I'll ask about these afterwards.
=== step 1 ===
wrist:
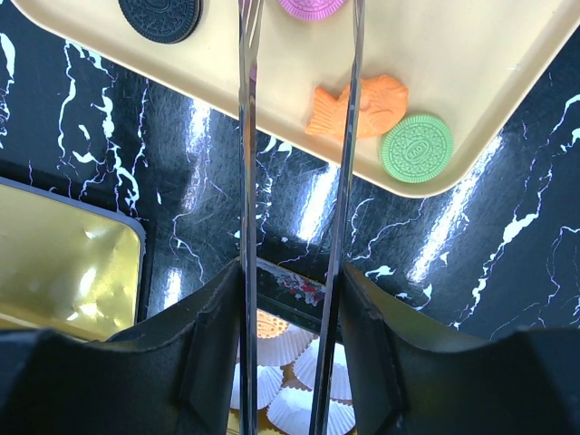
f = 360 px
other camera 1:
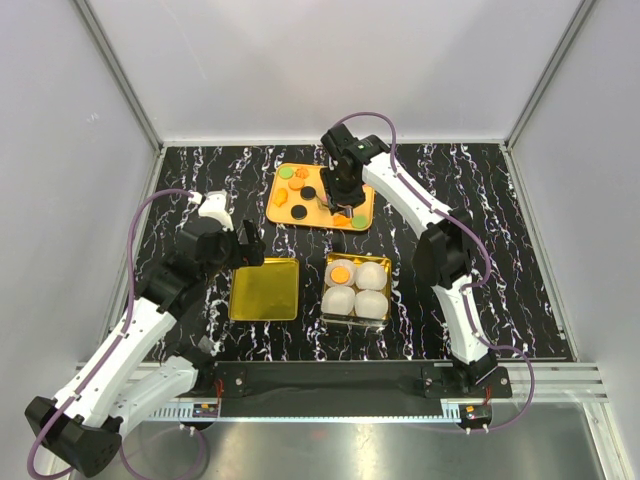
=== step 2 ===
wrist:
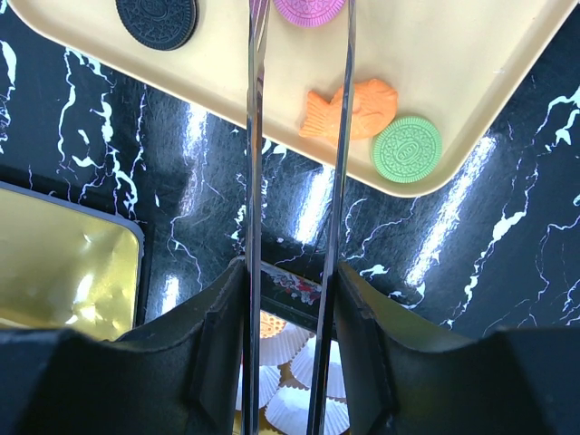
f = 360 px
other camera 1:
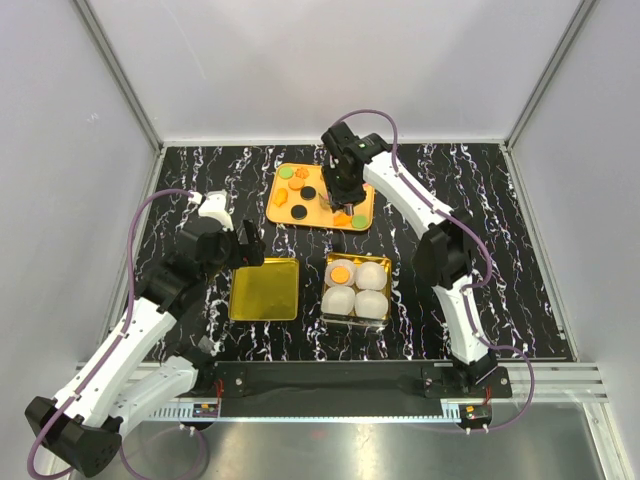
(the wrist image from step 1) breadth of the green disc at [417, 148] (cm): 4.5
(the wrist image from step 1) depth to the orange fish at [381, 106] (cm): 20.6
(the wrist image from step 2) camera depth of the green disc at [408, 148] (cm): 23.1
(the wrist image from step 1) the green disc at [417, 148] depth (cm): 22.3
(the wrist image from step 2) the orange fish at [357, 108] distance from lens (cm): 21.6
